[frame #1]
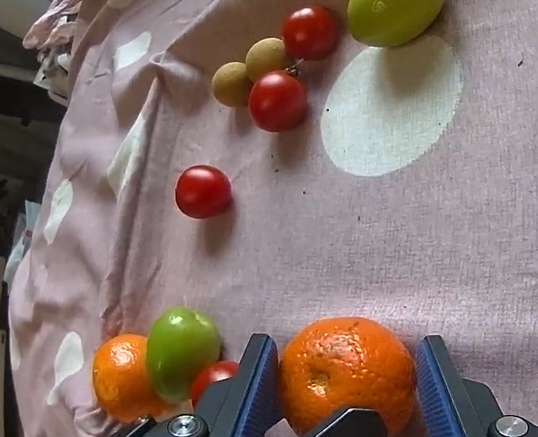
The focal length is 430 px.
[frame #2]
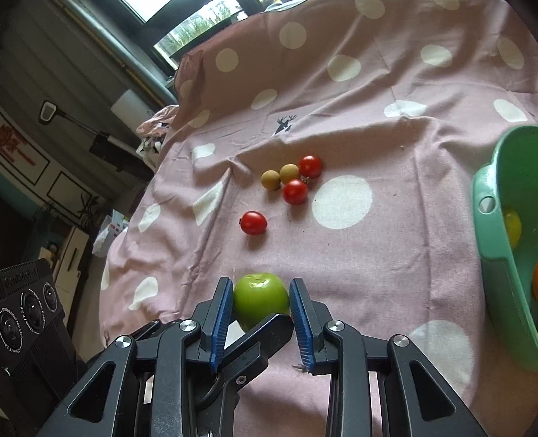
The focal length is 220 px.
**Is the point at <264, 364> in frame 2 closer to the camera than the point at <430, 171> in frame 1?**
yes

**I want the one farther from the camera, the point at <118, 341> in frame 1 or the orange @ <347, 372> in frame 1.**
the point at <118, 341> in frame 1

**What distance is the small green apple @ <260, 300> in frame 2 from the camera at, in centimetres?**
about 11.8 centimetres

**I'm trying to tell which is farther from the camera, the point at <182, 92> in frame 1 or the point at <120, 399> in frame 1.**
the point at <182, 92> in frame 1

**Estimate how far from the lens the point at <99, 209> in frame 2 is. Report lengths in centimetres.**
about 185.2 centimetres

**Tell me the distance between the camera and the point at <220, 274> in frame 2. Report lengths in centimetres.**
about 26.0 centimetres

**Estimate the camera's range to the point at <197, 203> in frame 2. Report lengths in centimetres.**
about 32.7 centimetres

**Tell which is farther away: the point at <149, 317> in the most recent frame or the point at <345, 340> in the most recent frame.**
the point at <149, 317> in the most recent frame

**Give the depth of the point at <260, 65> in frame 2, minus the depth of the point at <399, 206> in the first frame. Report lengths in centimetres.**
30.4 centimetres

